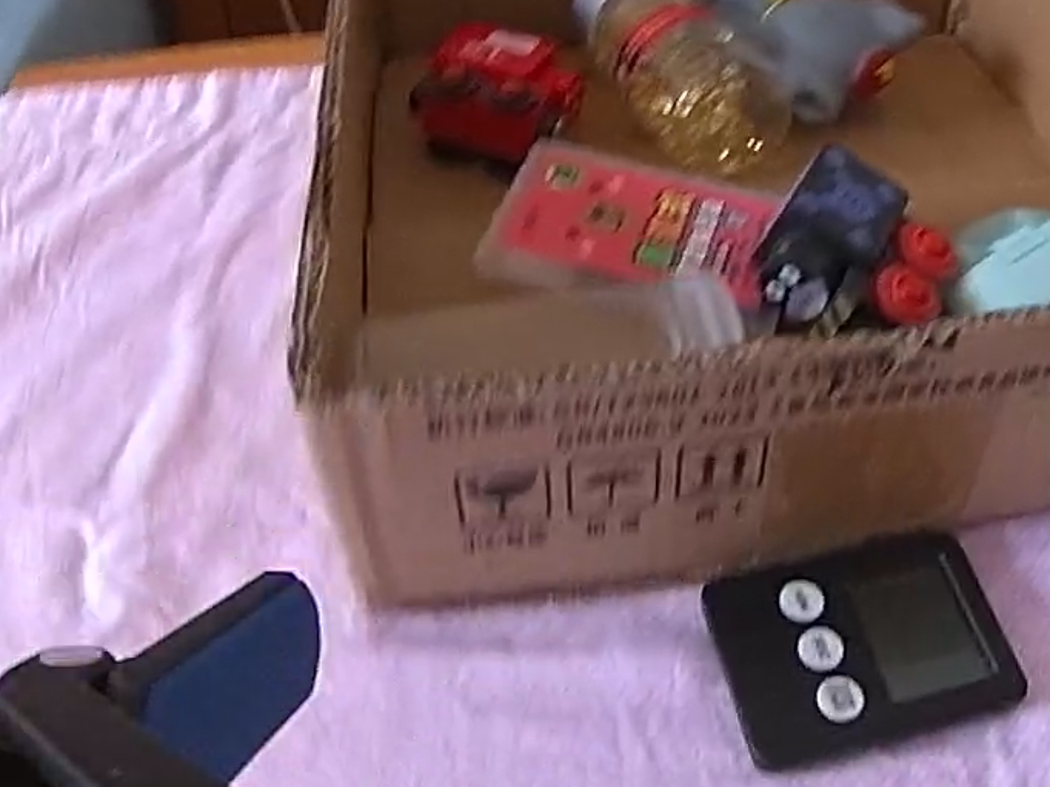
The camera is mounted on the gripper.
If a push sent the red toy car @ (494,94) sliding away from the bottle @ (701,100), which direction would it head from the camera's viewpoint, left or right? Answer: left
Looking from the camera, on which side of the red toy car @ (494,94) would you find the bottle @ (701,100), left or right? Answer: right
